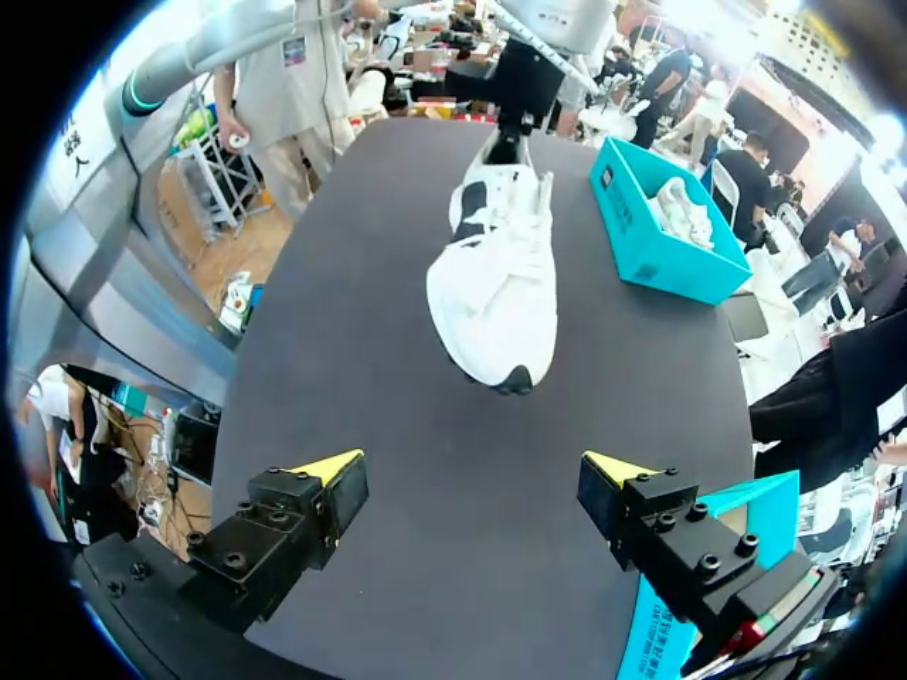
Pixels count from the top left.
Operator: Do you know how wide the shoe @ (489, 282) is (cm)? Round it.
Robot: 10 centimeters
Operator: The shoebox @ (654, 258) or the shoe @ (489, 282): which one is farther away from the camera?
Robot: the shoebox
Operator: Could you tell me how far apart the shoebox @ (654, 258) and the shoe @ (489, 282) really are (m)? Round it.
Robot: 0.40 meters
